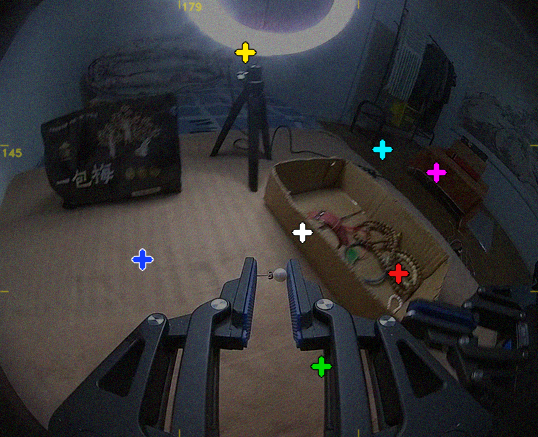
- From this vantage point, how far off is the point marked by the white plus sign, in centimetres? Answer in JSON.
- {"estimate_cm": 23.4}
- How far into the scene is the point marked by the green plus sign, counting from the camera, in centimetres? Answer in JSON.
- {"estimate_cm": 15.8}
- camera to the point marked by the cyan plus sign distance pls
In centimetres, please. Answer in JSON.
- {"estimate_cm": 172.5}
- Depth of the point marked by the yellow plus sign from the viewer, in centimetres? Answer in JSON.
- {"estimate_cm": 23.5}
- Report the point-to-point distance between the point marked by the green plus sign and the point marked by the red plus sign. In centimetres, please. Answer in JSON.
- {"estimate_cm": 17.1}
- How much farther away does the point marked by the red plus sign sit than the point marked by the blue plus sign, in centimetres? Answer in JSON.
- {"estimate_cm": 4.2}
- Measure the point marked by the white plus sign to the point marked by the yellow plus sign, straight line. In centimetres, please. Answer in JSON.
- {"estimate_cm": 26.5}
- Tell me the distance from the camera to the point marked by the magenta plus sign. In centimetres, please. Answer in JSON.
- {"estimate_cm": 120.7}
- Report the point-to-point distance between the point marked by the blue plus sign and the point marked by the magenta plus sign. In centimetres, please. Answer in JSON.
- {"estimate_cm": 179.8}
